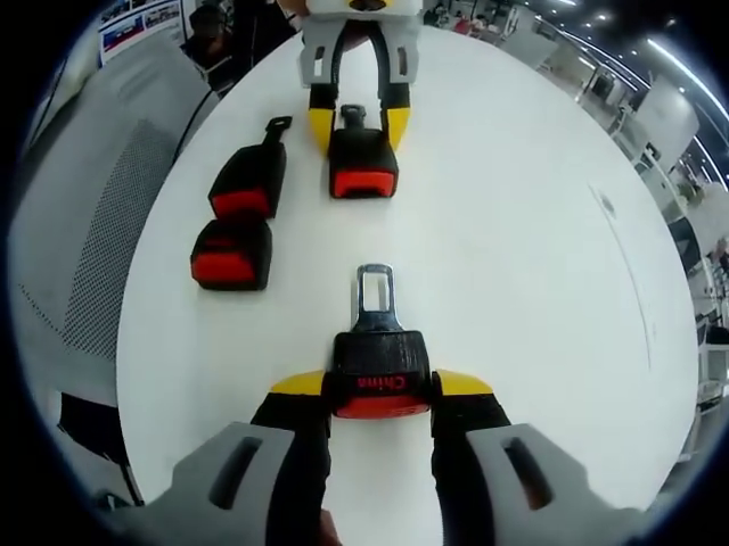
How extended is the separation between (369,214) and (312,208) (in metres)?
0.047

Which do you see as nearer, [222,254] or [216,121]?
[222,254]

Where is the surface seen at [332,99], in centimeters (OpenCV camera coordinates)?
(-3.2, -14.5, 16.2)

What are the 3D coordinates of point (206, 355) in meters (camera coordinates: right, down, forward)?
(-0.112, 0.056, 0.131)

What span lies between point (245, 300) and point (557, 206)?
1.073 feet

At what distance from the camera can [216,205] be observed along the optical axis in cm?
14.7

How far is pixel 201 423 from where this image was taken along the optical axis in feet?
0.356

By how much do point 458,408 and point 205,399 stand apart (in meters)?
0.152

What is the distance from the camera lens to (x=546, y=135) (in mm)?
272

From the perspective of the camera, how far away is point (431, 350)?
15.1 centimetres

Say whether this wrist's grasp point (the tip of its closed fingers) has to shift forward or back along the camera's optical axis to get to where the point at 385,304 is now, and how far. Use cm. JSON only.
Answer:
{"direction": "forward", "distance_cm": 2.8}

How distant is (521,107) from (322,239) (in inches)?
16.98

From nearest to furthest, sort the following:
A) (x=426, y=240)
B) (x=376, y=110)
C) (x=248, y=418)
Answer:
(x=248, y=418), (x=426, y=240), (x=376, y=110)

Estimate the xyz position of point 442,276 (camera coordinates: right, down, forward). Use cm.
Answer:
(5.4, 0.3, 17.6)

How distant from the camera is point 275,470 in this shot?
0.139 ft

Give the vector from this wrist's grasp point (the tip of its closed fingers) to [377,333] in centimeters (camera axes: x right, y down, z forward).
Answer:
(0.0, -2.9, 0.3)

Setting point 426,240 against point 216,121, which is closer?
point 426,240

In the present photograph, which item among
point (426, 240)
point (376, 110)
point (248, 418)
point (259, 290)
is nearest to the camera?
point (248, 418)

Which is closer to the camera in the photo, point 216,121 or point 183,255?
point 183,255

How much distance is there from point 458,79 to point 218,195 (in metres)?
0.435

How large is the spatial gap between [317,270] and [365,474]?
0.469ft

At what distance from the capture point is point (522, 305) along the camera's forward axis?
0.569ft

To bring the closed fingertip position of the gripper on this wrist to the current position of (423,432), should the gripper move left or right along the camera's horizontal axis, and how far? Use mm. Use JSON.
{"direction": "right", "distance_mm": 29}

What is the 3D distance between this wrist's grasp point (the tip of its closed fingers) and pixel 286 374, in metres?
0.057

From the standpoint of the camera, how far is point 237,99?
0.275 meters

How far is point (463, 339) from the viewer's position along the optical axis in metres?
0.156

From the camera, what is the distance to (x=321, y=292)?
0.161 metres
